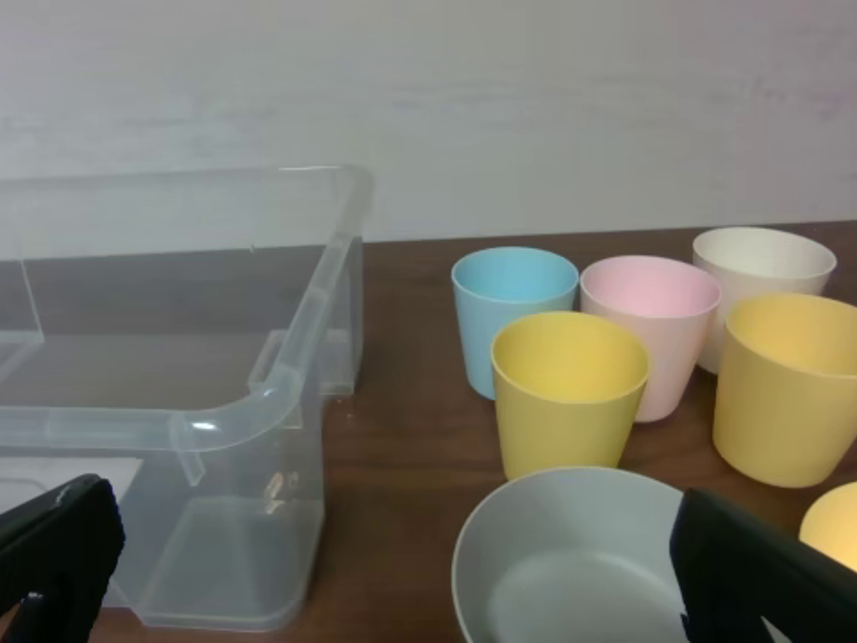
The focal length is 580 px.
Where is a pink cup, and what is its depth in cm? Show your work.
Position in the image: (652, 293)
Endpoints: (630, 256), (688, 376)
Apparent size = √((688 − 630)² + (376 − 256)²) = 133 px
True size ≈ 8.1 cm
Depth = focal length × true size / apparent size = 580 × 8.1 / 133 = 35.3 cm
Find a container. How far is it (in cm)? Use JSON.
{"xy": [84, 324], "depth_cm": 47.8}
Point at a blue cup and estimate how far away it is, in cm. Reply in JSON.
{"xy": [513, 283], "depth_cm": 38.3}
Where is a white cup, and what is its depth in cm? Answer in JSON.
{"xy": [779, 252], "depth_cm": 37.2}
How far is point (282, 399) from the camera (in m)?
0.19
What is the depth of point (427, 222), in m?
0.61
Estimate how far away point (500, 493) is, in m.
0.26
